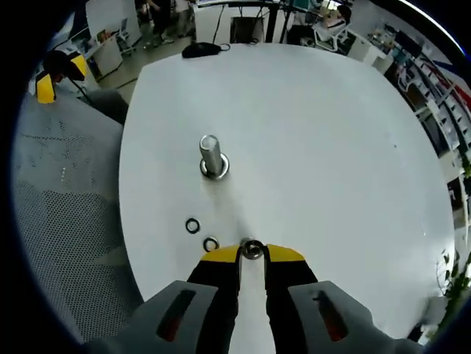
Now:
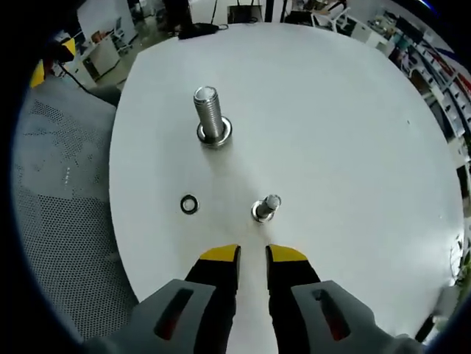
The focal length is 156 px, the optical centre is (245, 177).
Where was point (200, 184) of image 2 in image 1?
[202, 209]
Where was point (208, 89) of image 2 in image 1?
[211, 139]
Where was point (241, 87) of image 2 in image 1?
[240, 119]
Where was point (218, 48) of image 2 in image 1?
[220, 71]
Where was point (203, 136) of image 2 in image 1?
[205, 171]
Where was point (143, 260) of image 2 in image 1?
[152, 269]
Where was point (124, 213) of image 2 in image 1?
[134, 229]
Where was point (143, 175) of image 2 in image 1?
[152, 197]
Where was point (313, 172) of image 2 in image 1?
[297, 203]
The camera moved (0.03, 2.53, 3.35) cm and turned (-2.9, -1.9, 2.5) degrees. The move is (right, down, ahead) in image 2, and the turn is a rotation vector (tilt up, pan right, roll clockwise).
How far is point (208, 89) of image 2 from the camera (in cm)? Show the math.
Same point in image 1: (211, 139)
Lens distortion: too large to triangulate
Estimated depth: about 10.3 cm
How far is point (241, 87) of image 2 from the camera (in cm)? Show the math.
Same point in image 1: (240, 119)
Lens distortion: too large to triangulate
Estimated depth: about 19.4 cm
